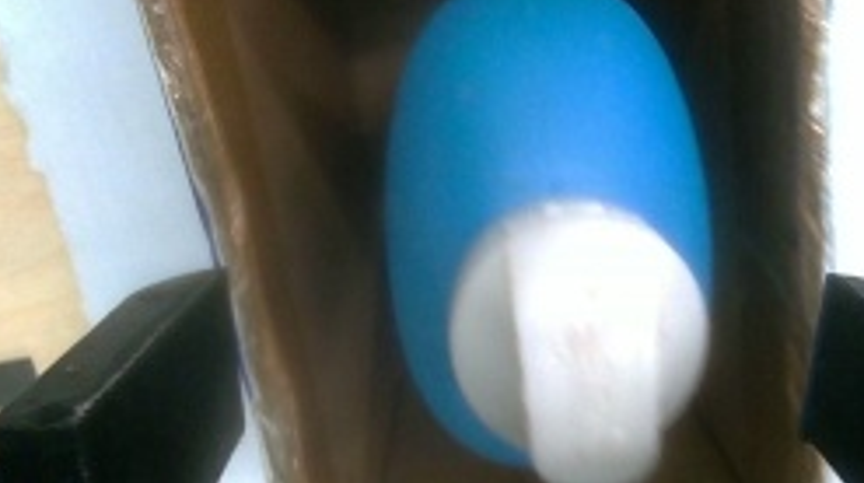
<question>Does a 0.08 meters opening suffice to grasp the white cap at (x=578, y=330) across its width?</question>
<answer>Yes.</answer>
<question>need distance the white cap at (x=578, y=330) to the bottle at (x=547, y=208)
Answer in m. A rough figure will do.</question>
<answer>0.02 meters.</answer>
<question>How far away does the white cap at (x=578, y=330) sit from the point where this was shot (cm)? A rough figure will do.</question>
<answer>9 centimeters.</answer>
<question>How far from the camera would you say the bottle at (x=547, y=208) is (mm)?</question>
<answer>96 millimeters.</answer>
